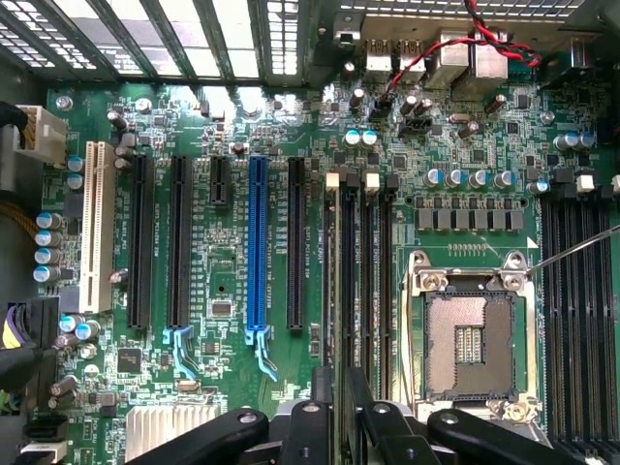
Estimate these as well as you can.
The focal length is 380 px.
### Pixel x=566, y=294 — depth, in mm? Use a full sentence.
Pixel x=566, y=294 sits 214 millimeters from the camera.

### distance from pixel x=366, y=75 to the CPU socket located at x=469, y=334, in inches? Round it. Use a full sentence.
Measured point to point, pixel x=366, y=75 and the CPU socket located at x=469, y=334 are 6 inches apart.

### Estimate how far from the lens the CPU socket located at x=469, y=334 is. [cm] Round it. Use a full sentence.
The z-distance from the camera to the CPU socket located at x=469, y=334 is 21 centimeters.

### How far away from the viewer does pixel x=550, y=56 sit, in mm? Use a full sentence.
The camera is separated from pixel x=550, y=56 by 212 millimeters.

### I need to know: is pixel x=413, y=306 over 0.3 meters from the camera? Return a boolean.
False

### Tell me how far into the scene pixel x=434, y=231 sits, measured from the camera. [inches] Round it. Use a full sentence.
Pixel x=434, y=231 is at a depth of 8 inches.

